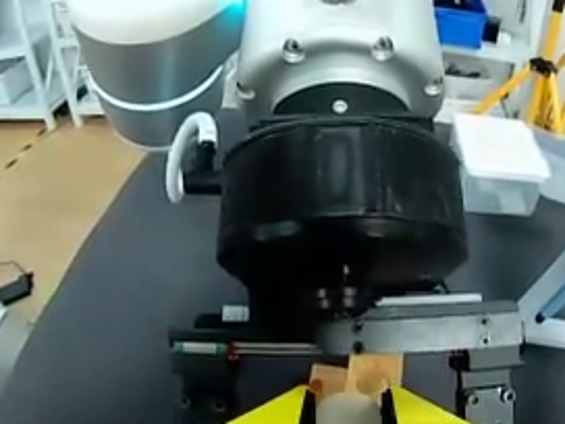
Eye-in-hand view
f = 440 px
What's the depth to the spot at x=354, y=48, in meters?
It's 0.157 meters away.
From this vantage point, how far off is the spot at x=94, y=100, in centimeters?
Depth: 229.7 centimeters.
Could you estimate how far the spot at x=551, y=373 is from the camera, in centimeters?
32.0 centimeters from the camera.
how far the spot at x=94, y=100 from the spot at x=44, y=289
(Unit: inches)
Best guess: 49.0 inches.
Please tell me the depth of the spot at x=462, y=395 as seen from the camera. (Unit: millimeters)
Maybe 143 millimeters.
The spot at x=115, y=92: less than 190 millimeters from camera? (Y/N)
N
